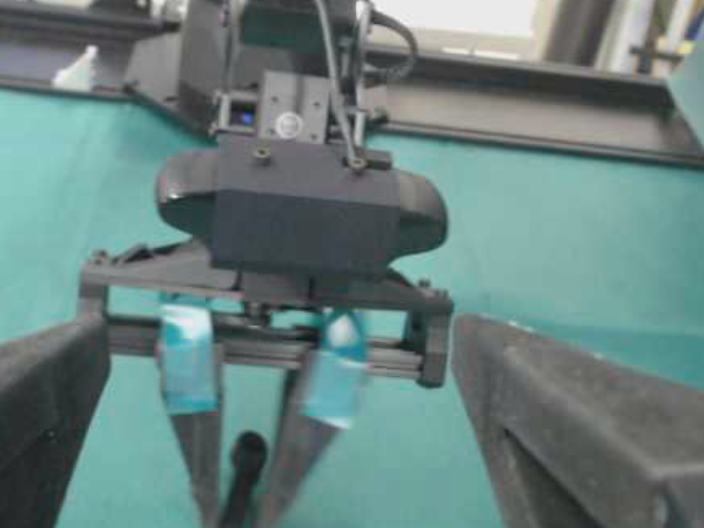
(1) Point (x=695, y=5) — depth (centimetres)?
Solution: approx. 284cm
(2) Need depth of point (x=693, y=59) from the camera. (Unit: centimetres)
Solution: approx. 98cm
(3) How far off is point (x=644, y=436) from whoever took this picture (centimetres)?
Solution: approx. 9cm
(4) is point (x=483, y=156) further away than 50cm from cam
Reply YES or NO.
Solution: YES
